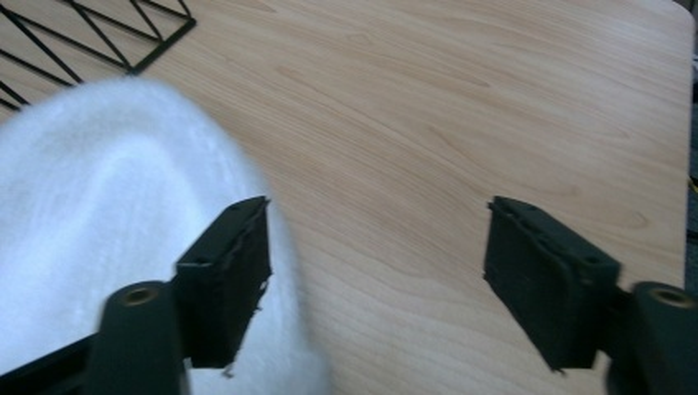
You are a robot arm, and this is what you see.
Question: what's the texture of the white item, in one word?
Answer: fuzzy

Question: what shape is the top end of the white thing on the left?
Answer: it's rounded, like a dome.

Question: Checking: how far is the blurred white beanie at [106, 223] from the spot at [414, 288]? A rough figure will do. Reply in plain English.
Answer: It comes to 16cm.

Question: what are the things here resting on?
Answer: a light wood-grain tabletop

